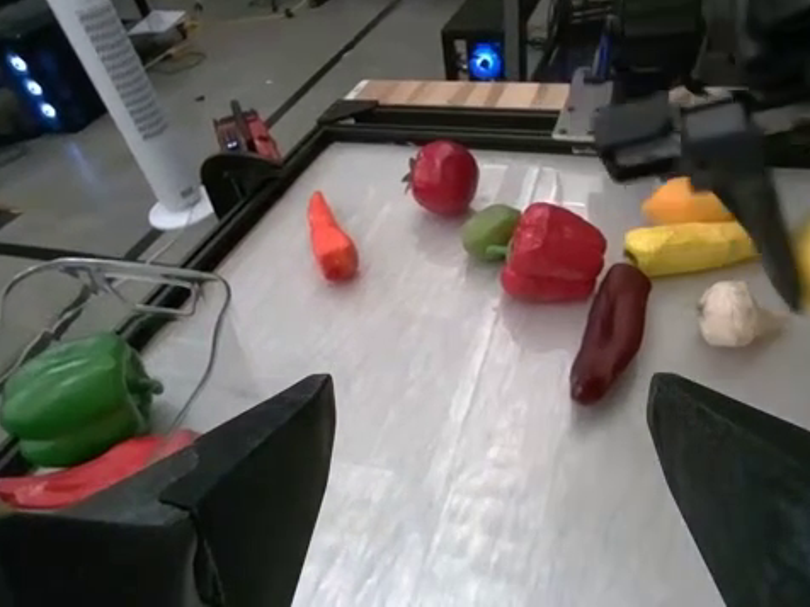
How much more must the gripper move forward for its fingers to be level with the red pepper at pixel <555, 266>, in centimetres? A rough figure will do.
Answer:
30cm
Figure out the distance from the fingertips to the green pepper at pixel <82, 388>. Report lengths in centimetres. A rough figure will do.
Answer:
33cm
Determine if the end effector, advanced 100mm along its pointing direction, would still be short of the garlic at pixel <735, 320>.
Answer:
yep
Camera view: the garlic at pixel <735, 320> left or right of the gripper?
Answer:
right
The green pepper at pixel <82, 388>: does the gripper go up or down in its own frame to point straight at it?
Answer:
down
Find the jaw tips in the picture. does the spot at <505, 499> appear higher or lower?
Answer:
lower
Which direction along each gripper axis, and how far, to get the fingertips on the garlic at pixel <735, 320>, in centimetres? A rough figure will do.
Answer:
19cm to the right, 8cm down, 24cm forward
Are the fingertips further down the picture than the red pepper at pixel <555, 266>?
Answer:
yep
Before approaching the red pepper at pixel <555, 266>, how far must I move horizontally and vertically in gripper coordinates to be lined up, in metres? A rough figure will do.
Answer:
0.07m to the right, 0.06m down
